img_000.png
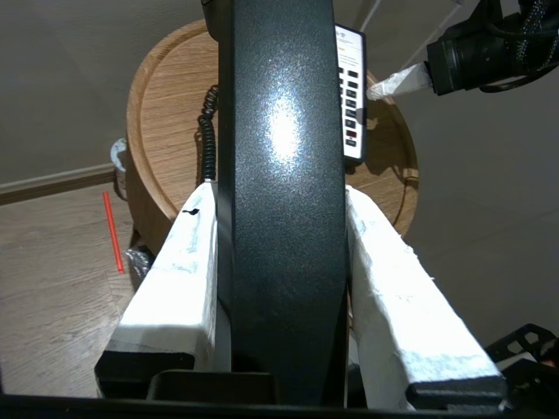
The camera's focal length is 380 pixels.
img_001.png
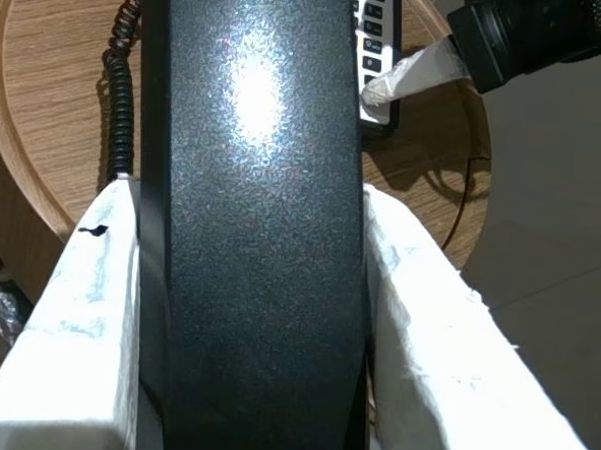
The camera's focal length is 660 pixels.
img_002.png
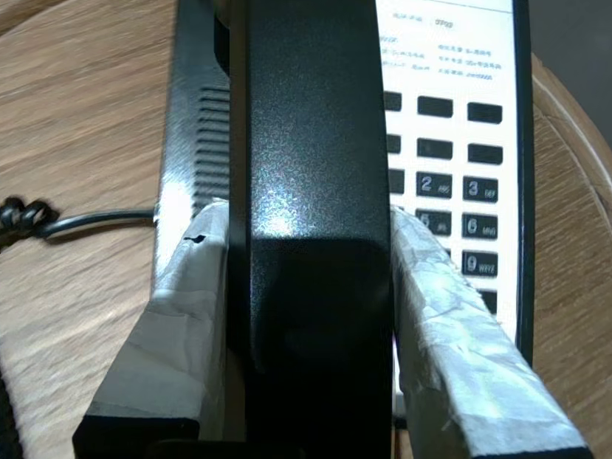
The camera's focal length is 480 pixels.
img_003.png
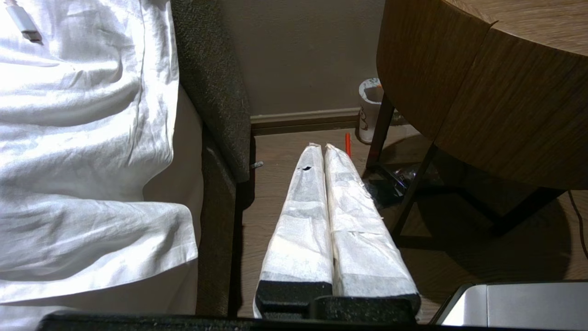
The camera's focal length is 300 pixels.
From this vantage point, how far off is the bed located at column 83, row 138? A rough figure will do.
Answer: 24 cm
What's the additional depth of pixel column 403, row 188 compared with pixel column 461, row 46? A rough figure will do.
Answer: 56 cm
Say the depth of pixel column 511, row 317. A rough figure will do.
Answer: 44 cm
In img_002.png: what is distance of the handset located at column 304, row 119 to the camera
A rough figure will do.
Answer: 10 cm
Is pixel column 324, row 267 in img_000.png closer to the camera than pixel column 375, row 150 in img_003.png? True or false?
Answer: true
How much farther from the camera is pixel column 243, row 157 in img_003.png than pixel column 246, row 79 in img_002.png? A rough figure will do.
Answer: 64 cm
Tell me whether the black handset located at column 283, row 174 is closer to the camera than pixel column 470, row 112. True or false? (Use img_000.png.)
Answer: true
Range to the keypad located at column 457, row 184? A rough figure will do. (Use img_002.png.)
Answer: 21 cm
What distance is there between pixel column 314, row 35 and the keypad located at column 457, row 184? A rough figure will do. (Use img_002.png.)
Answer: 12 cm
